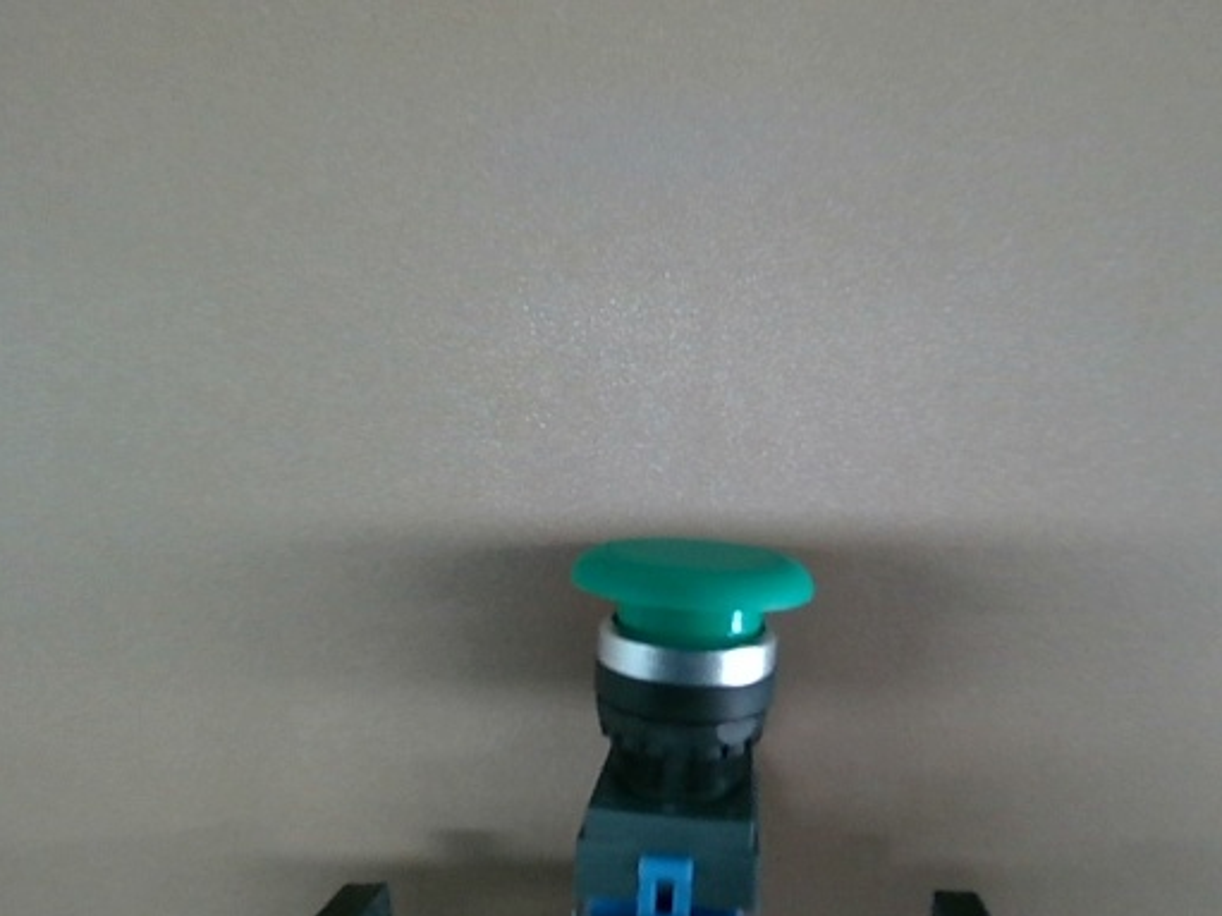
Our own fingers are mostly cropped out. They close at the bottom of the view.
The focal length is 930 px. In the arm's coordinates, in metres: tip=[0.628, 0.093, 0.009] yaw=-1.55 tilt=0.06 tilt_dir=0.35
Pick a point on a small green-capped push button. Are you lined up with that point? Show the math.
Small green-capped push button: at (685, 591)
Spot straight below the gripper: (669, 914)
Error right in the image: about 0.005 m
Error up in the image: about 0.059 m
Image right, in the arm's axes = (cos(yaw), sin(yaw)) = (cos(-1.55), sin(-1.55)) = (0.021, -1.000)
Image up, in the arm's axes = (-sin(yaw), cos(yaw)) = (1.000, 0.021)
Move = error right * image right + error up * image up = 0.005 * (0.021, -1.000) + 0.059 * (1.000, 0.021) = (0.059, -0.004) m
Target = tip + move = (0.628, 0.093) + (0.059, -0.004) = (0.687, 0.089) m
Distance to move = sqrt(0.059^2 + (-0.004)^2) = 0.059 m
Lined up (within 0.02 m)? 0.059 >= 0.02, so no
